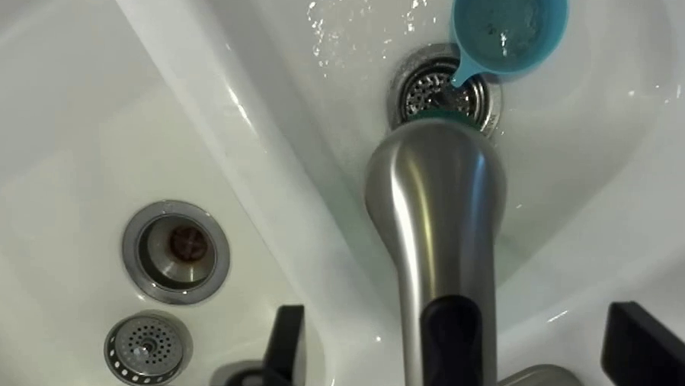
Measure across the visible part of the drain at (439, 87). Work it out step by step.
Physical size ≈ 10.9 cm
Opposite edges: (390, 84), (501, 92)
Size in pixels = √((501 - 390)² + (92 - 84)²) = 111 px
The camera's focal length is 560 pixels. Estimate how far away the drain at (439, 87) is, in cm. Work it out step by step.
Distance = focal length · physical size / size in pixels = 560 · 10.9 / 111 = 55.0 cm
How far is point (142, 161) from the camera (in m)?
0.564
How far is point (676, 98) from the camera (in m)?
0.531
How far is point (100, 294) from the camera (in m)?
0.599
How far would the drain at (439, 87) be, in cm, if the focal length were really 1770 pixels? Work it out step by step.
Distance = focal length · physical size / size in pixels = 1770 · 10.9 / 111 = 173.8 cm
